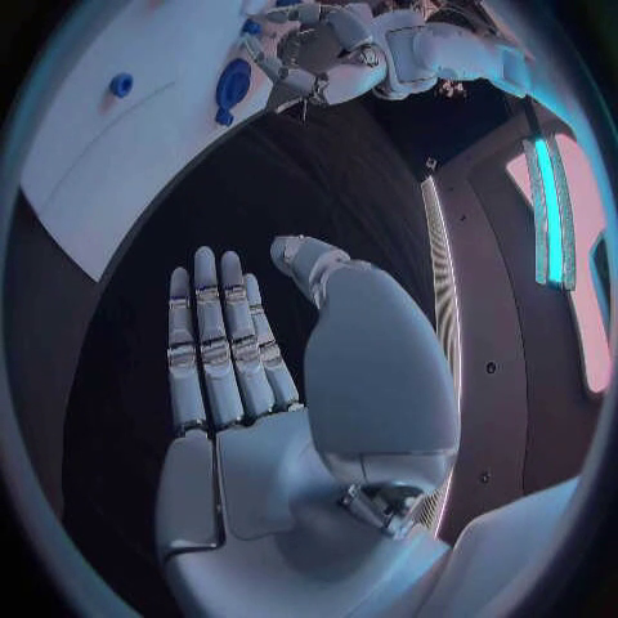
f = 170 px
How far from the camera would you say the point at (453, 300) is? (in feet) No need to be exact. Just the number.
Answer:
4
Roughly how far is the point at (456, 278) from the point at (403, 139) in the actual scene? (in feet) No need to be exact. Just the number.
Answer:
5
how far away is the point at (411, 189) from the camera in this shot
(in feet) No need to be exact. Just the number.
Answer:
6
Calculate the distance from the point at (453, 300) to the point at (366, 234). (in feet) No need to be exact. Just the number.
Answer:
4
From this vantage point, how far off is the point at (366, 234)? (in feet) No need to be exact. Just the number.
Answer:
3
